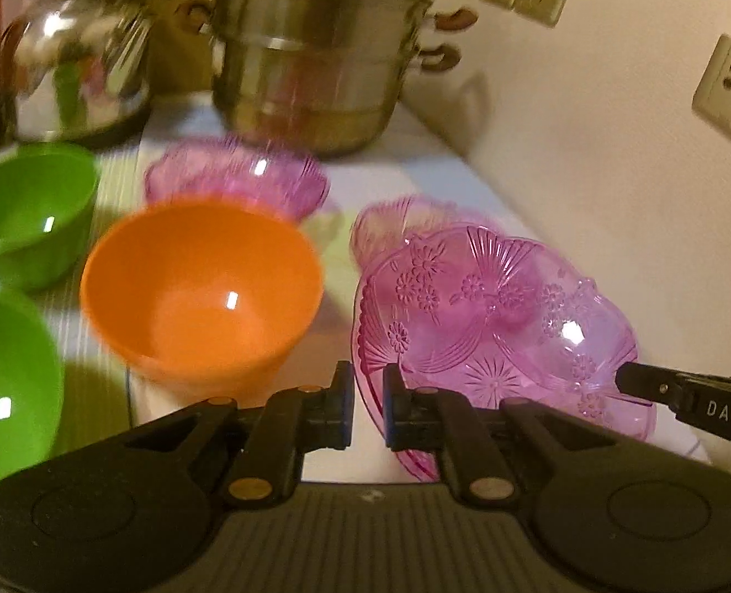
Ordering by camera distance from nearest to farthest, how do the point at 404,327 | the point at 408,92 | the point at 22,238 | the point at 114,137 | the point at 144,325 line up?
1. the point at 404,327
2. the point at 144,325
3. the point at 22,238
4. the point at 114,137
5. the point at 408,92

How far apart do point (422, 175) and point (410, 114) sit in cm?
22.6

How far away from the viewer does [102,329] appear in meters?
0.190

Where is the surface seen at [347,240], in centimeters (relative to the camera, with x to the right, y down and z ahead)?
(-1.9, -5.5, 40.6)

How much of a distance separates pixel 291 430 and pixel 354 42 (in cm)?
43.5

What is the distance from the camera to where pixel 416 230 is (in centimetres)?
40.2

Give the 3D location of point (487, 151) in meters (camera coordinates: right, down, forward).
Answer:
(0.183, -0.216, 0.570)

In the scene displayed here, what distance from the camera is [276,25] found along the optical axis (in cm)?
36.6

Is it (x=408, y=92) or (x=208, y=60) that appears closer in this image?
(x=208, y=60)

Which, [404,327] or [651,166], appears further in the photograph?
[651,166]

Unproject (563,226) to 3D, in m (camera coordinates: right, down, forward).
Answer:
(0.249, -0.085, 0.469)

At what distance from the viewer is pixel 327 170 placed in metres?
0.493

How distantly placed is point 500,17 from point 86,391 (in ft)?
2.185

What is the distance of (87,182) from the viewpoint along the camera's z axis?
0.952 feet

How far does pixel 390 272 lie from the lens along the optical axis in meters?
0.215

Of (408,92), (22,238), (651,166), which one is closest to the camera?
(22,238)

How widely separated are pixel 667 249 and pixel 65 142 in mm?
705

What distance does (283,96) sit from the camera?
423 mm

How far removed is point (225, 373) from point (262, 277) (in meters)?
0.110

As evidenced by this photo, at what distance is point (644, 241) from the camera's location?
1.203 ft

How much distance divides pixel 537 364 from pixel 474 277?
0.225 feet

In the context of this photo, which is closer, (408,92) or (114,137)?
(114,137)

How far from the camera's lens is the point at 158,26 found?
468 millimetres
